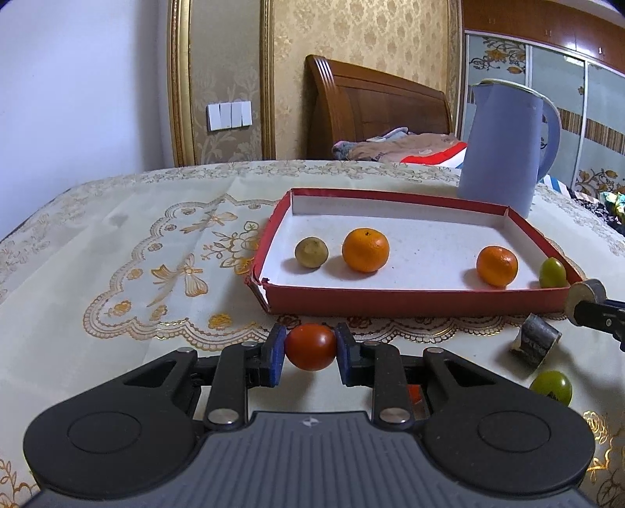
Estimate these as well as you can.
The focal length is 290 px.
**Toward the green fruit located at (552, 272): does the red tomato located at (311, 347) go closer to the camera or farther from the camera?**
farther

**To get the cream embroidered cloth located at (137, 274) over to the red tomato located at (311, 347), would it have to move closer to the camera or farther from the camera?**
closer

**Does the brownish fruit located at (311, 252) measure over 50 millimetres across? Return a boolean.**
false

**If the wooden headboard located at (375, 113) were pushed to the red tray located at (410, 303), would it move closer to the viewer or farther from the viewer?**
closer

**If the robot picked up the red tomato located at (311, 347), which way would it have to carry it in the image to reach the brownish fruit located at (311, 252), down or up?**
up

**Toward the red tomato located at (311, 347): must the cream embroidered cloth located at (137, 274) shift left or right in the frame?**
right

**Relative to the wooden headboard located at (375, 113), is the brownish fruit located at (311, 252) farther from or closer to the camera?**
closer

